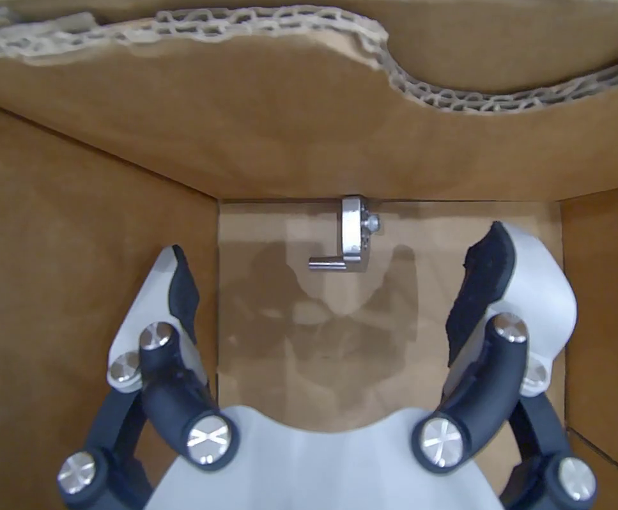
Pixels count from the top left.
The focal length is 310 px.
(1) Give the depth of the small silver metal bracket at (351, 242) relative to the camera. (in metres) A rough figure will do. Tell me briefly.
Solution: 0.16 metres from the camera.
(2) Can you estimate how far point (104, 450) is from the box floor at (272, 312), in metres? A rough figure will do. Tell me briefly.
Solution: approx 0.12 metres
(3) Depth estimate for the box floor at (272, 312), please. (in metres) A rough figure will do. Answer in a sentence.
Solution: It's about 0.20 metres away.
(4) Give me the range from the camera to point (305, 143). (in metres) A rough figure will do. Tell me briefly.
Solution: Approximately 0.09 metres.
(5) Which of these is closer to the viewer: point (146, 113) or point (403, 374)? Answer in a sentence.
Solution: Point (146, 113) is nearer.
